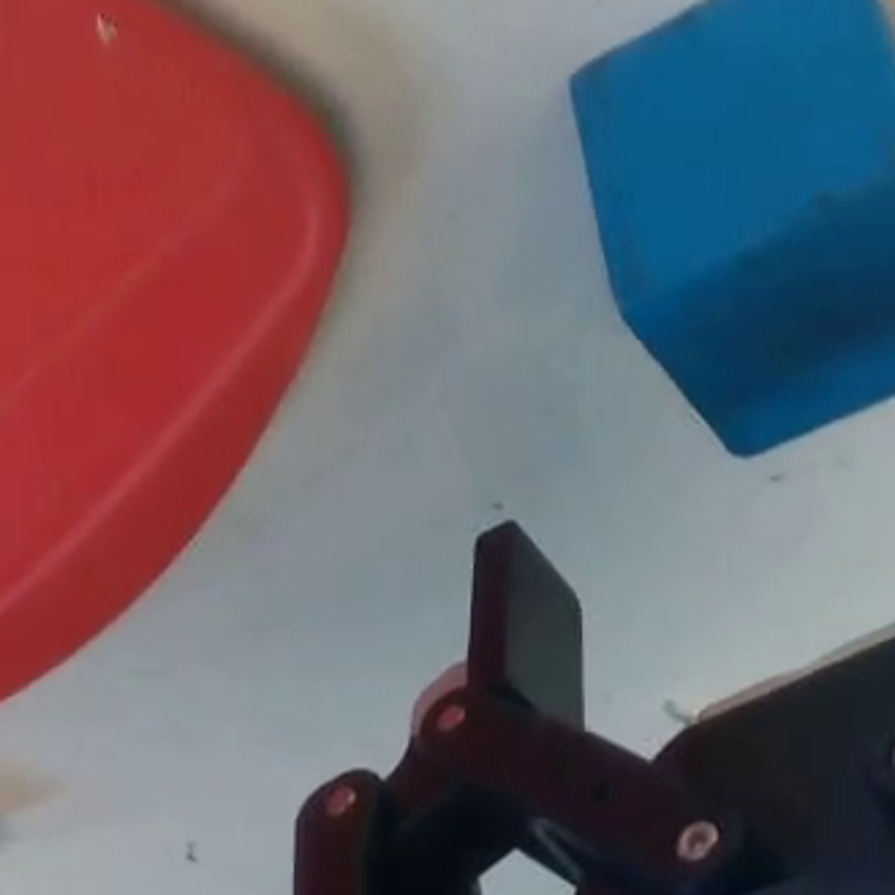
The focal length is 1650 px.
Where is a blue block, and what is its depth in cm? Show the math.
Location: (790, 262)
Edges: (689, 11), (856, 410)
Size in the image = √((856 - 689)² + (410 - 11)²) = 433 px
Actual size ≈ 6.7 cm
Distance from the camera = focal length × actual size / size in the image = 1650 × 6.7 / 433 = 25.5 cm
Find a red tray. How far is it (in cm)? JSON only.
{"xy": [12, 232], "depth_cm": 27.3}
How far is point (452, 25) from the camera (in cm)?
25.5
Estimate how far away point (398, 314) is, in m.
0.308
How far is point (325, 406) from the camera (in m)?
0.328
